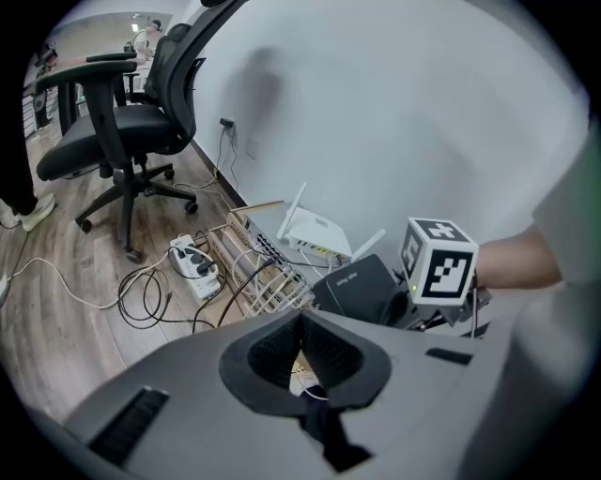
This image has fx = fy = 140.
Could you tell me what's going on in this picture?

A fisheye view past a gripper's dark jaws shows networking gear, tangled cables and a power strip on a wood-look floor by a pale wall, with a black office chair on the left and someone's arm beside a patterned cube on the right.

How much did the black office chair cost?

Can't tell from the photo

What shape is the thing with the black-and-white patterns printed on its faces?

A cube

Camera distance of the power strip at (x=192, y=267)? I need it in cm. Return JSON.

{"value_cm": 37.8}

